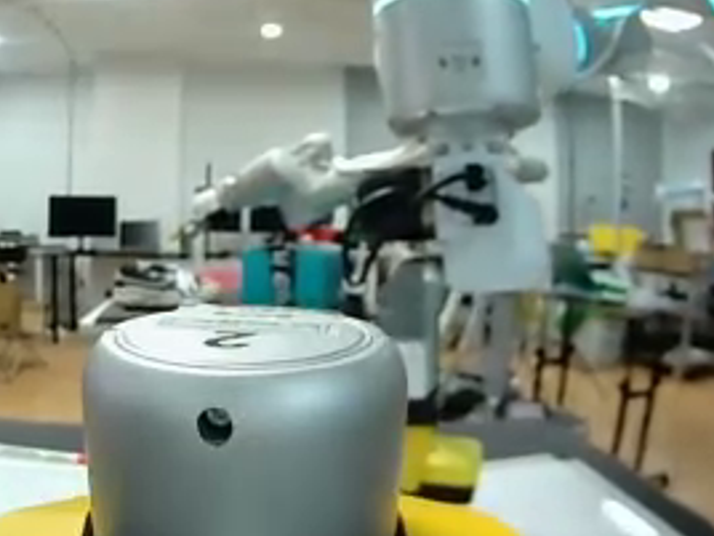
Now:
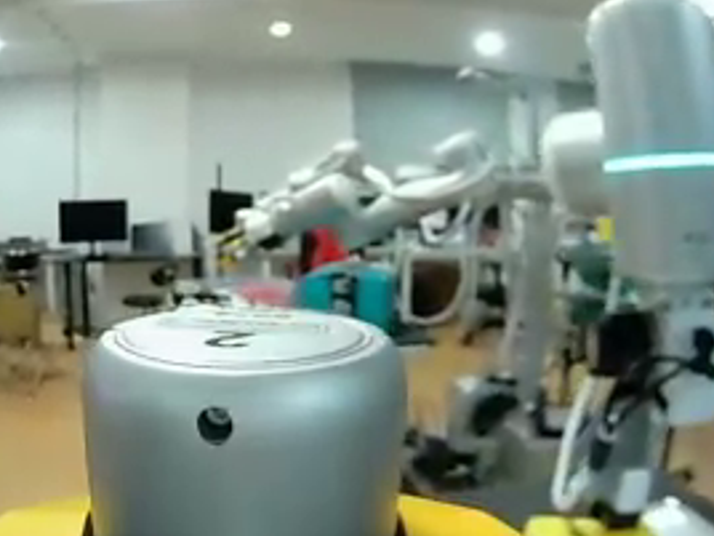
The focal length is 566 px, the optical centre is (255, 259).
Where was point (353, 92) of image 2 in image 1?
[345, 95]
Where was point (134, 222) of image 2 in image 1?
[123, 219]
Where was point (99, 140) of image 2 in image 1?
[92, 137]
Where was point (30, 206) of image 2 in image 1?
[23, 202]
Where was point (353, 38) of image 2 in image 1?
[341, 40]
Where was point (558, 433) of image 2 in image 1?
[522, 429]
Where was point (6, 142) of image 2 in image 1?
[1, 138]
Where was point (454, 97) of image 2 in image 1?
hidden
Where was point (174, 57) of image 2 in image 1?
[167, 57]
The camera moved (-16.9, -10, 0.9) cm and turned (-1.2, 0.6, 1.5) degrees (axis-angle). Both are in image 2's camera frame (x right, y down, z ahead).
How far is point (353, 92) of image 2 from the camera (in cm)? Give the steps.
Match in image 1: (345, 95)
Lens distortion: too large to triangulate
Estimated depth ≈ 478.2 cm
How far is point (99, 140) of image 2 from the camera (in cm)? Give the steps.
Match in image 1: (92, 137)
Lens distortion: too large to triangulate
Estimated depth ≈ 466.6 cm
